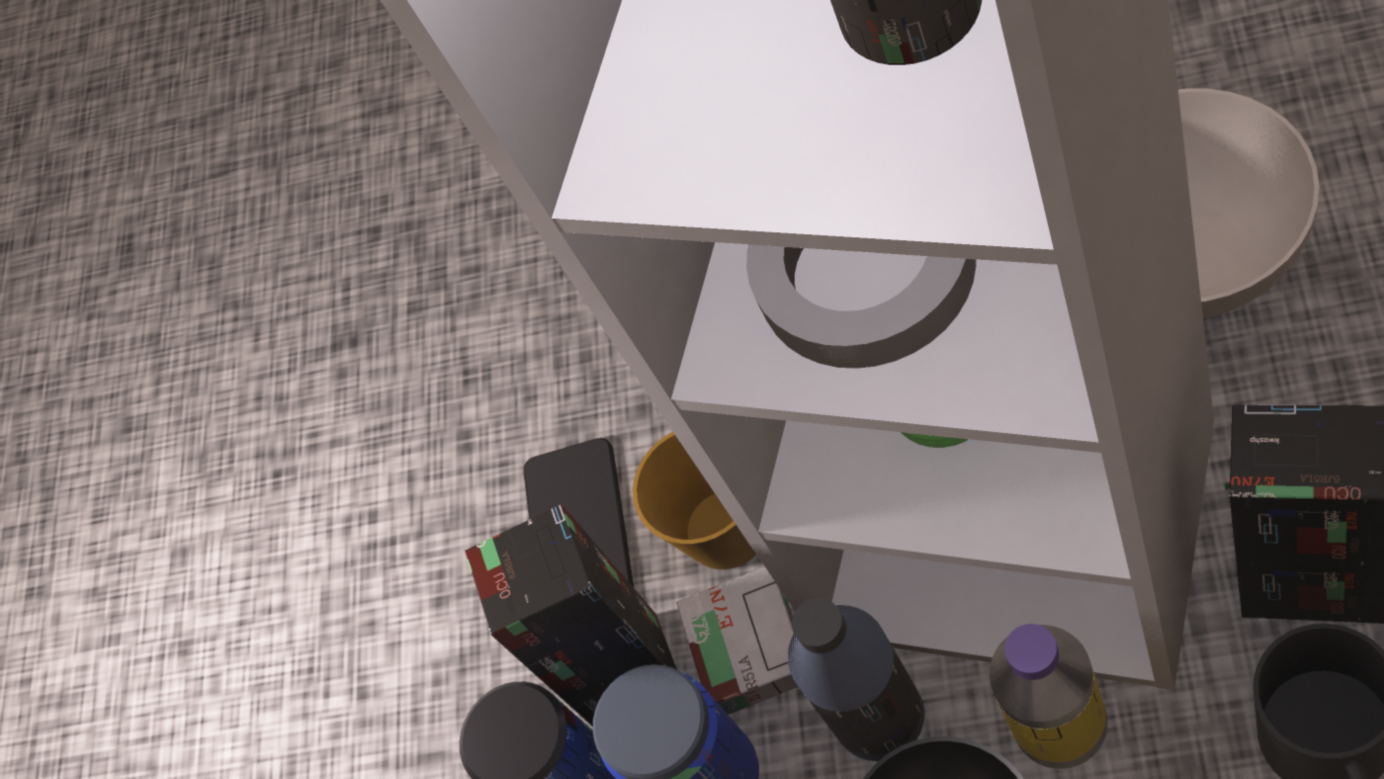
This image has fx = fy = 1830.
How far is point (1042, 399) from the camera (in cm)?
88.9
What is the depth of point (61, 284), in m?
1.625
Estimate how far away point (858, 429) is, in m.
1.111
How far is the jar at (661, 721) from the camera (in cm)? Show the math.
Physical size: about 9.0 cm
Endpoints: (593, 721), (734, 721)
Size in pixels = 734 - 593 = 141 px
Depth = focal length * physical size / size in pixels = 1830 * 9.0 / 141 = 116.8 cm
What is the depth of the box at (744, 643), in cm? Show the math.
Physical size: about 8.6 cm
Endpoints: (721, 584), (766, 699)
Size in pixels = sqrt((766 - 721)^2 + (699 - 584)^2) = 123 px
Depth = focal length * physical size / size in pixels = 1830 * 8.6 / 123 = 128.0 cm
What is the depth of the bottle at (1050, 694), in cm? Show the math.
Physical size: about 5.8 cm
Endpoints: (1001, 711), (1095, 680)
Size in pixels = sqrt((1095 - 1001)^2 + (711 - 680)^2) = 99 px
Depth = focal length * physical size / size in pixels = 1830 * 5.8 / 99 = 107.2 cm
